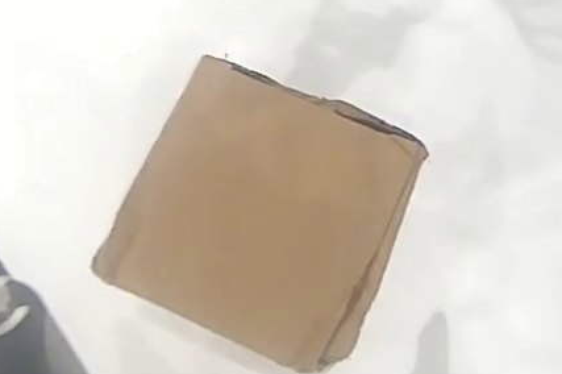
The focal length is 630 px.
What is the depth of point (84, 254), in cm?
27.5
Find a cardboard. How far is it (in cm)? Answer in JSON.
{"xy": [258, 220], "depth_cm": 19.7}
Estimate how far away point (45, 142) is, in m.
0.292
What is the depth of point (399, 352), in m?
0.264
